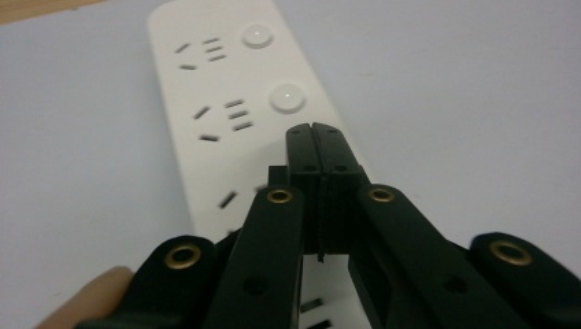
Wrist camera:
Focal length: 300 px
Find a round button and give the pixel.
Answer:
(287, 98)
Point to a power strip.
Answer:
(206, 82)
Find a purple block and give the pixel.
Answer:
Not in this picture
